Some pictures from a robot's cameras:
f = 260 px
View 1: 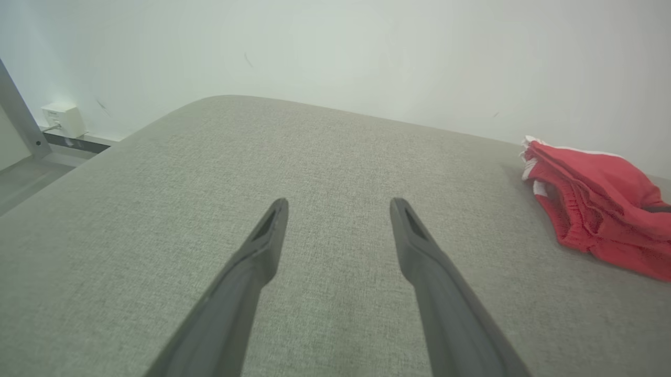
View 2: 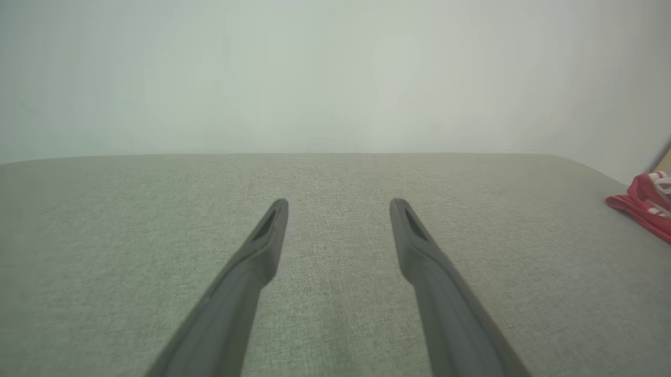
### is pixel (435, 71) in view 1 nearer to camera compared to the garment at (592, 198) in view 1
no

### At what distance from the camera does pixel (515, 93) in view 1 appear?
550 millimeters.

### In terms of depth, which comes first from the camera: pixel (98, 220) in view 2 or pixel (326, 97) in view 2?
It's pixel (98, 220) in view 2.

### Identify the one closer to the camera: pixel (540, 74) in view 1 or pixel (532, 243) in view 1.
Pixel (532, 243) in view 1 is nearer the lens.

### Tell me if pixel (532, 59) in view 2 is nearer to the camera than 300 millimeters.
no

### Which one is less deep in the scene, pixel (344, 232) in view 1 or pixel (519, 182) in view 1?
That's pixel (344, 232) in view 1.

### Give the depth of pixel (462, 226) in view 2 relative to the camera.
Looks like 254 millimeters.

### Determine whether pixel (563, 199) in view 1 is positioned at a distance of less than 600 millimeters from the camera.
yes

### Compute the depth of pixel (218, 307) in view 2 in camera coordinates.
I'd say 63 millimeters.

